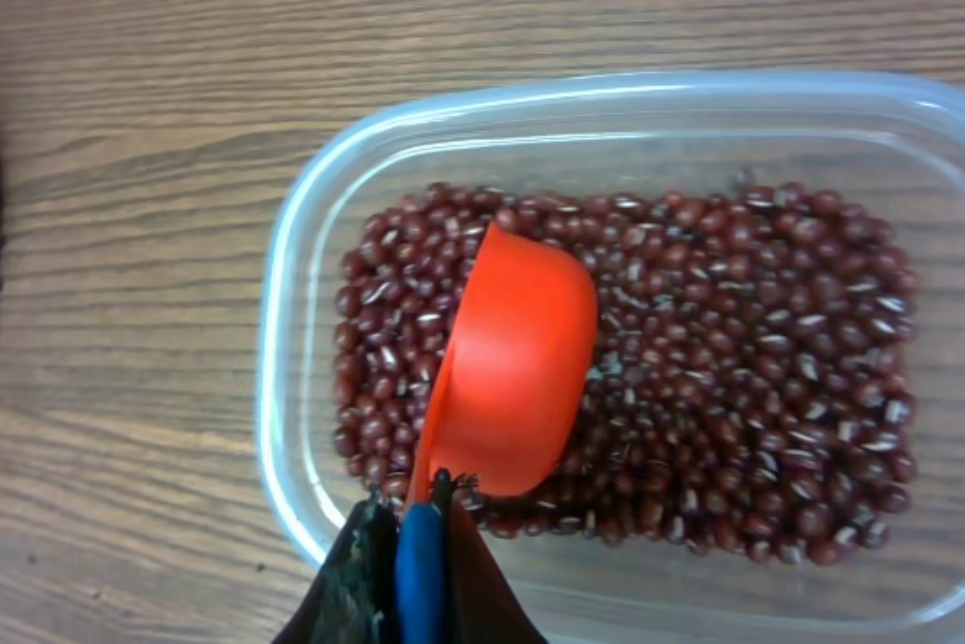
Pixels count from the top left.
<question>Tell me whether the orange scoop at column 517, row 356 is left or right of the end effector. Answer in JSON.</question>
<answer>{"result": "right"}</answer>
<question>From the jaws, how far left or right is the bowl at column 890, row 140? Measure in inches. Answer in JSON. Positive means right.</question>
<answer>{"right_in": 5.3}</answer>
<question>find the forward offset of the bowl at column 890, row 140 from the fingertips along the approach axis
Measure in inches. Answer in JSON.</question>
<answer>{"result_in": 4.0}</answer>
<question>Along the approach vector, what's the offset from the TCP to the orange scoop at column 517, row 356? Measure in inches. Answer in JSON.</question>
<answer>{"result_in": 1.5}</answer>
